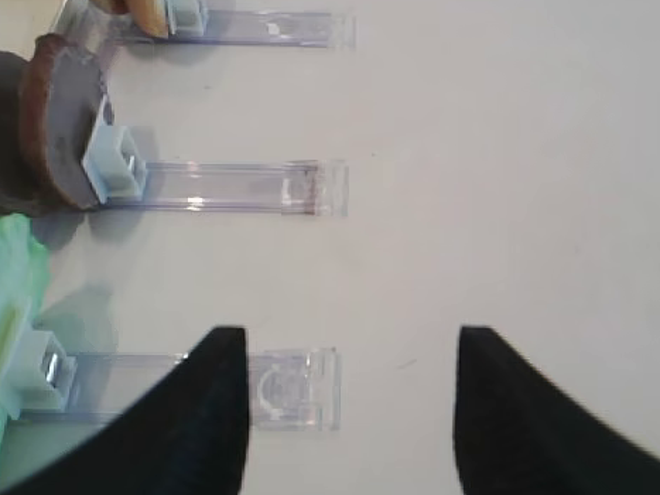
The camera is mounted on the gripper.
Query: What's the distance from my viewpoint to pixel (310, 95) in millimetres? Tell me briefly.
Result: Somewhere near 455 millimetres.
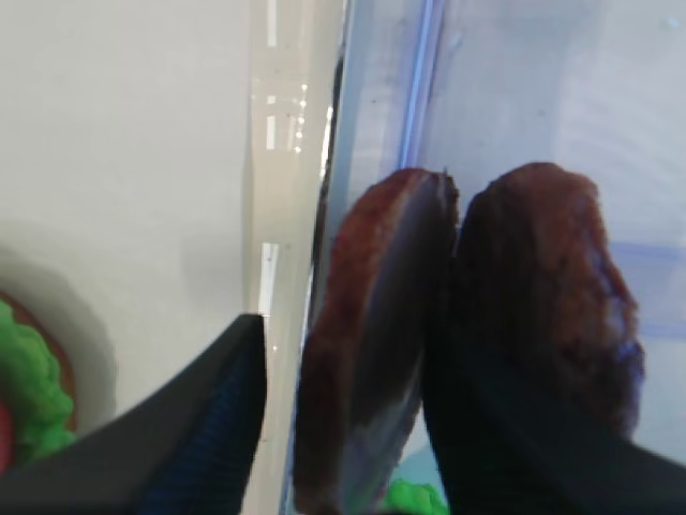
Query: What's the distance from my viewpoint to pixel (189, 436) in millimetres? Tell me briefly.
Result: Somewhere near 70 millimetres.
